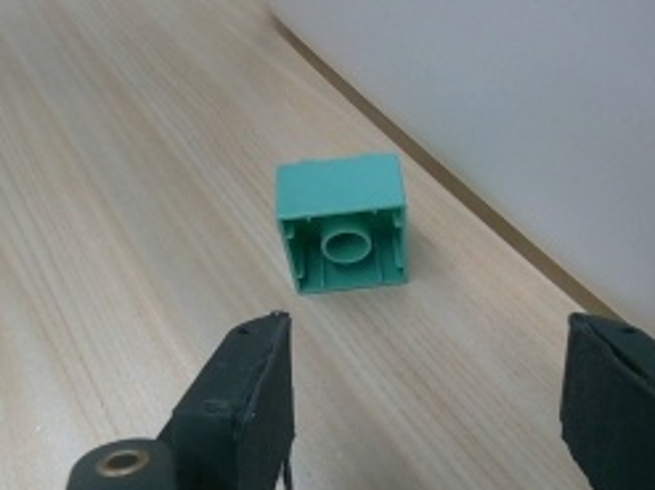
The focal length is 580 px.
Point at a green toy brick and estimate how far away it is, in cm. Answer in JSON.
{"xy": [343, 199], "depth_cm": 14.0}
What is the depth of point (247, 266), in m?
0.17
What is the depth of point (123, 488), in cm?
6.2
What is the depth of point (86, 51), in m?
0.24
